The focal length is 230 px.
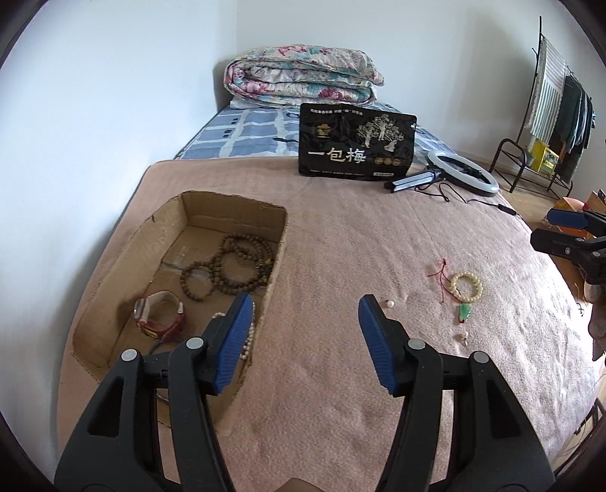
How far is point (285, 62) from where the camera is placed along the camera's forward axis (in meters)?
0.805

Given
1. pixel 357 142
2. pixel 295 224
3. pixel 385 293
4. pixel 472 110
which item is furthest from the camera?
pixel 472 110

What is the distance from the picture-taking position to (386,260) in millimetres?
313

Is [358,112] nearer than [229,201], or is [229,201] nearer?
[229,201]

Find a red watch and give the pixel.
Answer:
(159, 318)

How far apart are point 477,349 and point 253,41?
1.686 metres

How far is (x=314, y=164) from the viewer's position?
1.481 ft

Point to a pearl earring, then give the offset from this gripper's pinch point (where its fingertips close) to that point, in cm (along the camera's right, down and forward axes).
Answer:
(465,336), offset (20.4, 8.9, 9.3)

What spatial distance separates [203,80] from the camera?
69.3cm

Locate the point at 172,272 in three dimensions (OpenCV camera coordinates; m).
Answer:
(-0.169, 0.043, 0.266)

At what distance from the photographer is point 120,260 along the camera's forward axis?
0.205m

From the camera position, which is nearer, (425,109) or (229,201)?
(229,201)

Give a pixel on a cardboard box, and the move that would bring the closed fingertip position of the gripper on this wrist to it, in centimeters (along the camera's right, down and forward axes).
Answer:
(235, 210), offset (-9.1, -7.2, 17.2)

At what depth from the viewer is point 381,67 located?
1.212 metres

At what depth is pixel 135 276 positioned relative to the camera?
226 millimetres

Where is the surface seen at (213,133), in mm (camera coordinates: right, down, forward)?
(-314, -365, 708)

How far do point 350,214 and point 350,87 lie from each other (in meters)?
0.894

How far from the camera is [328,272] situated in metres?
0.295

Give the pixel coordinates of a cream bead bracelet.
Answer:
(467, 287)

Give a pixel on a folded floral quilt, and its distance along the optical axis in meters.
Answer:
(303,74), 0.870 meters

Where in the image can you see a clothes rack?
(553, 114)

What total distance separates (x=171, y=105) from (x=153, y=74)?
139 mm

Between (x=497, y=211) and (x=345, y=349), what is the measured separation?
0.548 metres
